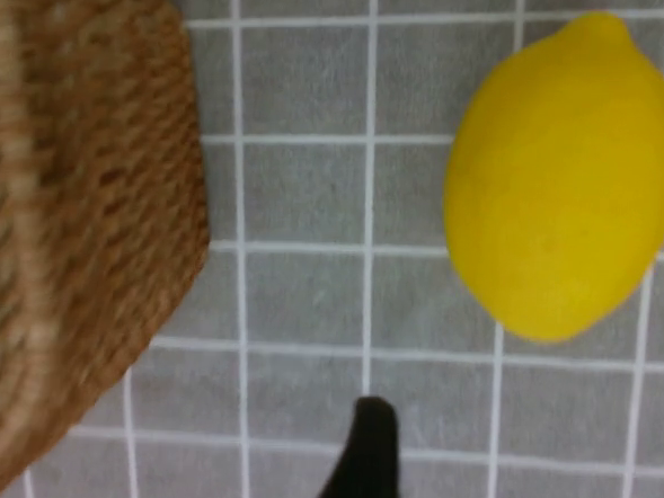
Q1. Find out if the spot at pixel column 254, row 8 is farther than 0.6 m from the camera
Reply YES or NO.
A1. NO

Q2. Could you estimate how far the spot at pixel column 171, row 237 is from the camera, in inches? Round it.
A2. Its depth is about 9 in.

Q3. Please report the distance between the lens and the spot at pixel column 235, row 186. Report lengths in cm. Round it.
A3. It's 26 cm away.

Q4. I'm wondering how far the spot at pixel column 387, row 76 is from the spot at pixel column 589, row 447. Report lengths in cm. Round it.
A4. They're about 16 cm apart.

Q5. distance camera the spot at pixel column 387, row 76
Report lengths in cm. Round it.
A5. 25 cm.

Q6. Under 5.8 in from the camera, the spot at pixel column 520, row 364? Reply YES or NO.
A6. NO

